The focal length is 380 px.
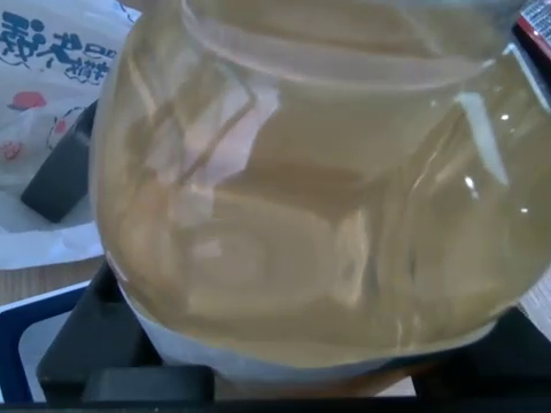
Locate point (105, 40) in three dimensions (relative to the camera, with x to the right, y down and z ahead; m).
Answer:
(-0.144, -0.141, 0.300)

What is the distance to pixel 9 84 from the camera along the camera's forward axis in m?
0.293

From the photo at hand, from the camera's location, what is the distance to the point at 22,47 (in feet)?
0.914

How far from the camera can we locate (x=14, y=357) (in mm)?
179

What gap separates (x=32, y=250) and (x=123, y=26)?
203mm

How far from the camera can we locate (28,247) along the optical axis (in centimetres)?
20.9

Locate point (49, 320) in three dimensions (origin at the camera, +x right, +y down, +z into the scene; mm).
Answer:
(-129, 65, 200)

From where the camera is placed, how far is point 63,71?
31.3cm

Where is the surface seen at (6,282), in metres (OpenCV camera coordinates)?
(-0.188, 0.053, 0.241)

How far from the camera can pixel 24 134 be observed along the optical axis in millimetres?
290

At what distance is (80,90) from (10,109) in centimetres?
6.1

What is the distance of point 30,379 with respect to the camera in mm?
180

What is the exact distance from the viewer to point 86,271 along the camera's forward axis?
0.943ft

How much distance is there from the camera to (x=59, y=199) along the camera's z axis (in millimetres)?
264
